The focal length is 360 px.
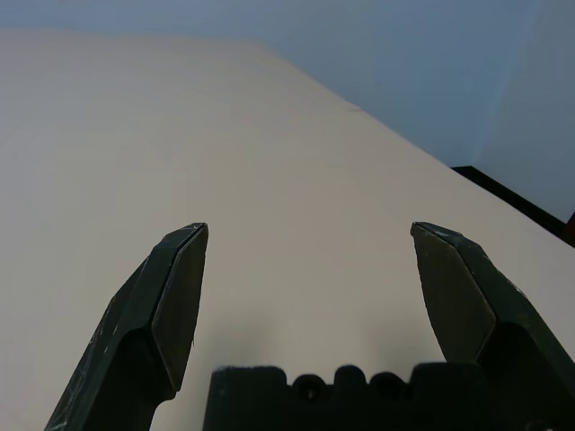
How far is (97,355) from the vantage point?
68 mm

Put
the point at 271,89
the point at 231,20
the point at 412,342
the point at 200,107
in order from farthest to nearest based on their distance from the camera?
the point at 231,20 → the point at 271,89 → the point at 200,107 → the point at 412,342

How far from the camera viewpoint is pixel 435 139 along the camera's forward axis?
106.2 cm

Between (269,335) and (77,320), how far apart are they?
0.293 ft

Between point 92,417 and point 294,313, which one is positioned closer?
point 92,417

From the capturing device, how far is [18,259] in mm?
191

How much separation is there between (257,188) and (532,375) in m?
0.229

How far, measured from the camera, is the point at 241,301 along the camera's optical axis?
0.182 metres

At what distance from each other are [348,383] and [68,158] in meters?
0.311

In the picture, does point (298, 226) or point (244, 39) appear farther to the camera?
point (244, 39)

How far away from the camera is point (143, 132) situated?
0.356m

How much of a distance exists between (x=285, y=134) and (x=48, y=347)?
0.980 ft

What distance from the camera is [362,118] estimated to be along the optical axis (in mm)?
459

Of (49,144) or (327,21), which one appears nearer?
(49,144)

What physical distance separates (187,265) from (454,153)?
118.5 centimetres

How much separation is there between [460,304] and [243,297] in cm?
11.7

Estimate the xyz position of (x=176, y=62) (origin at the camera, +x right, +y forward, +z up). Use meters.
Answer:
(-0.183, 0.606, 0.262)

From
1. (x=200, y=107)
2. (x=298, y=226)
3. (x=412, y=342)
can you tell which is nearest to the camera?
(x=412, y=342)

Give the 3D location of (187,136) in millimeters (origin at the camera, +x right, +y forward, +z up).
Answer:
(-96, 357, 78)

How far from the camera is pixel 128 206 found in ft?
0.799

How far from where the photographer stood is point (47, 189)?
0.251m

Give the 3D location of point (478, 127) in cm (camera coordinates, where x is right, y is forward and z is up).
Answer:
(60.1, 107.9, 26.9)

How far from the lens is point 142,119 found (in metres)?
0.386
